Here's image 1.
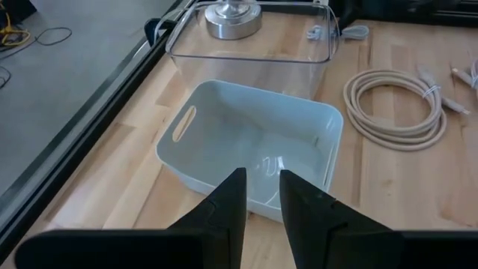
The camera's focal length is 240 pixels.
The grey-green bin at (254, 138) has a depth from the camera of 37 centimetres.
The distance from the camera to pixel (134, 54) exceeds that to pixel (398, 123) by 190 centimetres.
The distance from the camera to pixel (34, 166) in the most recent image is 162 centimetres.
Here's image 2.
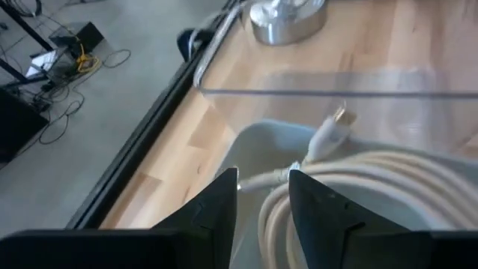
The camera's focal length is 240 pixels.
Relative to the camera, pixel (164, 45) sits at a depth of 264 centimetres.
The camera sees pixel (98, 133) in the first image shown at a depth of 40 centimetres.
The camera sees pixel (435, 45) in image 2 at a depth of 29 centimetres.
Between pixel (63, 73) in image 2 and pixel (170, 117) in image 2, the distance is 331 centimetres.
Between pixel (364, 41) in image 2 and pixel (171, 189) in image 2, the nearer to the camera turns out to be pixel (171, 189) in image 2.
